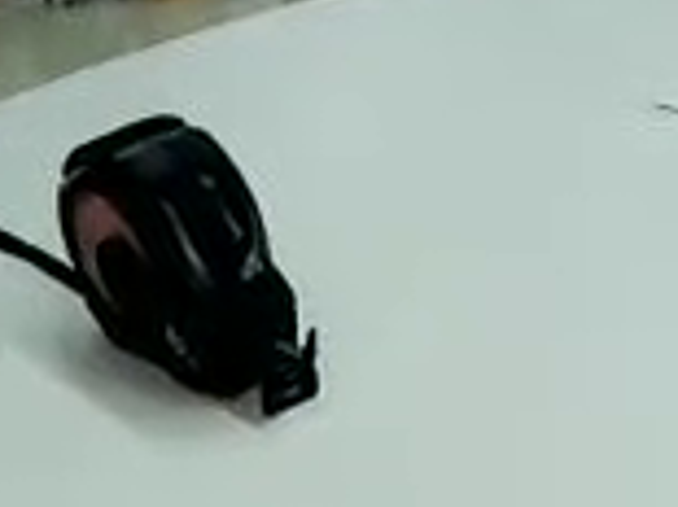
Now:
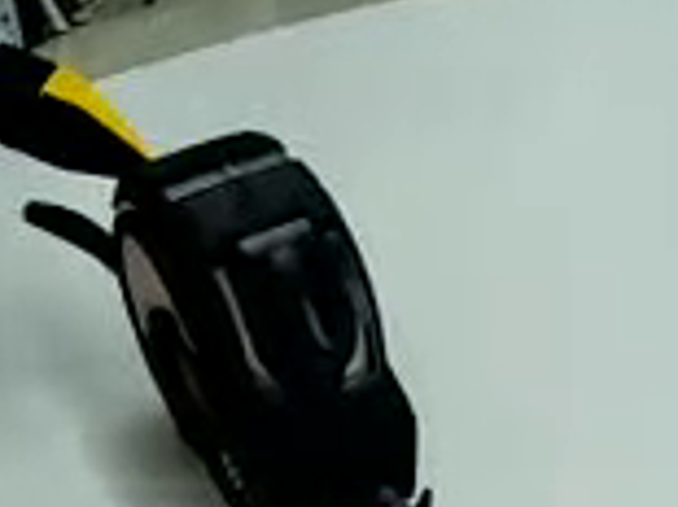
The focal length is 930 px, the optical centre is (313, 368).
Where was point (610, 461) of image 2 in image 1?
[425, 320]
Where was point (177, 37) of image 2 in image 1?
out of view
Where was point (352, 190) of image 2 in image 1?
hidden
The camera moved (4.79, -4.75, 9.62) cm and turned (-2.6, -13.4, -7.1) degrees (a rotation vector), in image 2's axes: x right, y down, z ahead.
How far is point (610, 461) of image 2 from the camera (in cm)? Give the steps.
Match in image 1: (425, 320)
Lens distortion: too large to triangulate
Estimated depth ≈ 23.4 cm
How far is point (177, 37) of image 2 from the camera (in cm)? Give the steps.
Match in image 1: out of view, so can't triangulate
Estimated depth ≈ 355.2 cm
